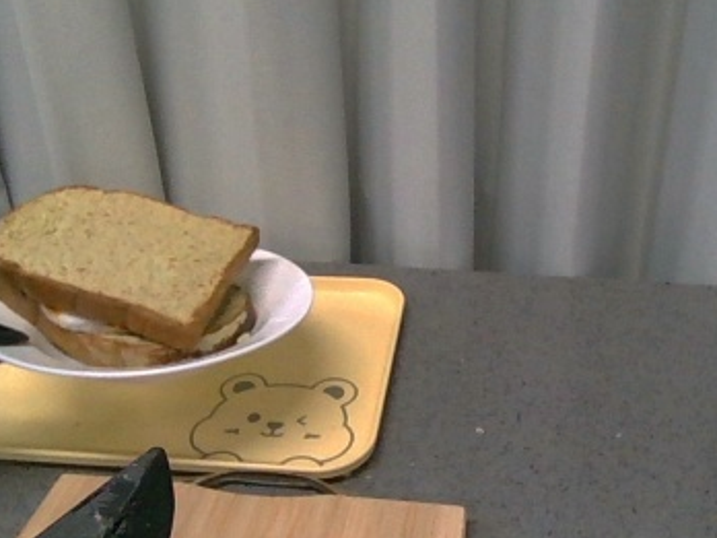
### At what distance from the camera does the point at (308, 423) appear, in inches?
21.0 in

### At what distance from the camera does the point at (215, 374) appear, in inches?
23.2 in

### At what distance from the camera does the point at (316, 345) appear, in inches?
24.2 in

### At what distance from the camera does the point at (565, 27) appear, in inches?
24.3 in

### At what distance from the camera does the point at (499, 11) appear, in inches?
25.1 in

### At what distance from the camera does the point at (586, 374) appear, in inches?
22.5 in

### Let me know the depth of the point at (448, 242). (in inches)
27.8 in

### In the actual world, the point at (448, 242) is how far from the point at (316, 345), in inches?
6.4 in

